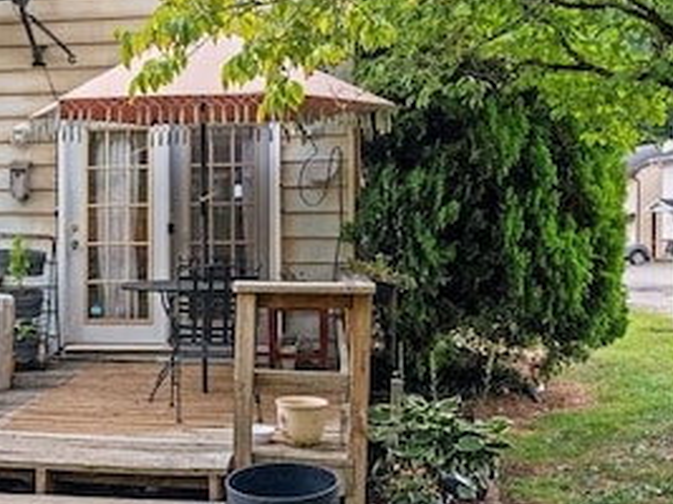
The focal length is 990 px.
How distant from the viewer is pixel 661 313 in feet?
57.5

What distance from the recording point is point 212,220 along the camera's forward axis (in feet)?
24.1

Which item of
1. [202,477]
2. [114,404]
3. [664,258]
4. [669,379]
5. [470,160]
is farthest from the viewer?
[664,258]

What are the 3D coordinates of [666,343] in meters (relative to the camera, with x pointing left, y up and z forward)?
(-3.79, -1.03, 12.53)

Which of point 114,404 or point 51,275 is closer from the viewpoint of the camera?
point 114,404

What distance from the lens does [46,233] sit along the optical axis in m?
7.40

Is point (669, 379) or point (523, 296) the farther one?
point (669, 379)

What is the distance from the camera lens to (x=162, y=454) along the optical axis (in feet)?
15.2

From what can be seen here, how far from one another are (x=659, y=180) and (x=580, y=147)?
4376 centimetres

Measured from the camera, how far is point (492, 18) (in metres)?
5.48

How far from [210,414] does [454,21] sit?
2.56 meters

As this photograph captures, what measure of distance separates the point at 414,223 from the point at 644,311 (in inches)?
466

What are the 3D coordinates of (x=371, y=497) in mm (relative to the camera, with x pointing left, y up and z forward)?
(-153, -1191, 5064)

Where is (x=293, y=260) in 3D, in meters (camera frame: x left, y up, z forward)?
(0.32, -0.06, 7.34)

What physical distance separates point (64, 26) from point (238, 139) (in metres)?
1.66

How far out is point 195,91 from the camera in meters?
5.44

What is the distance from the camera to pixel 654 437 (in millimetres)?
7126

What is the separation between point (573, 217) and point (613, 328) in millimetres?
1013

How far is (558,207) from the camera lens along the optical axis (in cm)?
753

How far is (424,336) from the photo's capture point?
7.16m

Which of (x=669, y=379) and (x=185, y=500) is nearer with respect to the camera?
(x=185, y=500)

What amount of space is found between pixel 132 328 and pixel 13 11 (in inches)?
104

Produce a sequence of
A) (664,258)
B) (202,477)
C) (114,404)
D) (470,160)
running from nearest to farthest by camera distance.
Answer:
(202,477) → (114,404) → (470,160) → (664,258)
